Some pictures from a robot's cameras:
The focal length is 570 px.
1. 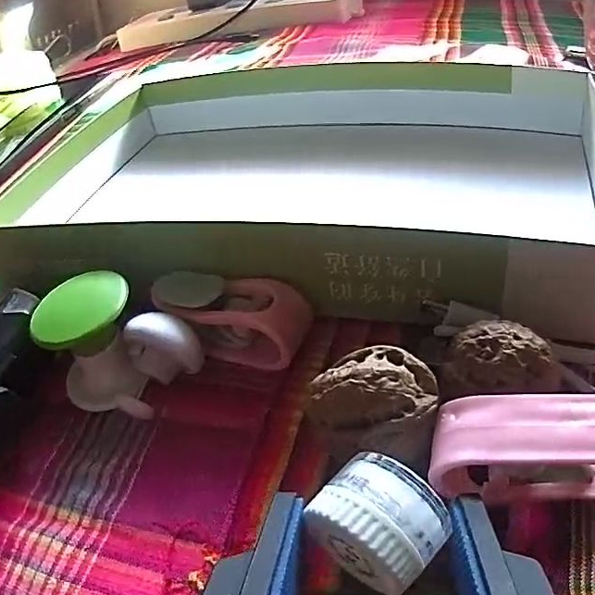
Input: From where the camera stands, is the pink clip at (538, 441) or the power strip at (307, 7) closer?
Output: the pink clip
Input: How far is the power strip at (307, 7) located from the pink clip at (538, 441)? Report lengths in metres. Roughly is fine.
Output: 0.48 meters
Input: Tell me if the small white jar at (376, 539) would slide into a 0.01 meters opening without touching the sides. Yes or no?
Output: no
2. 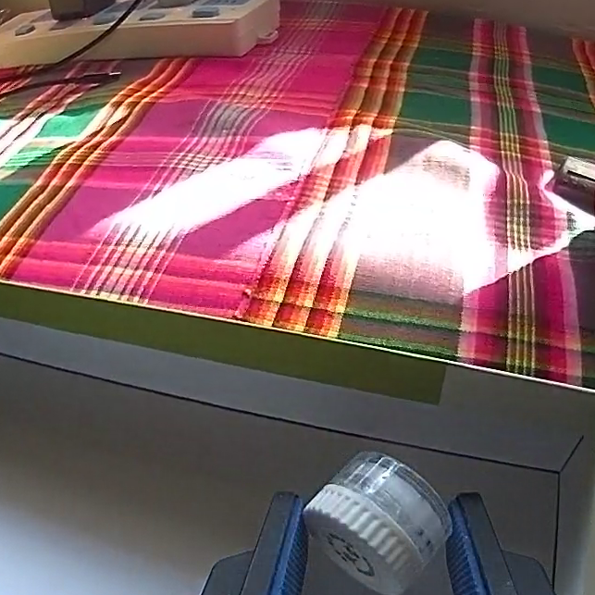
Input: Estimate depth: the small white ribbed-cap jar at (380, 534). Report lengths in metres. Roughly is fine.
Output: 0.10 meters
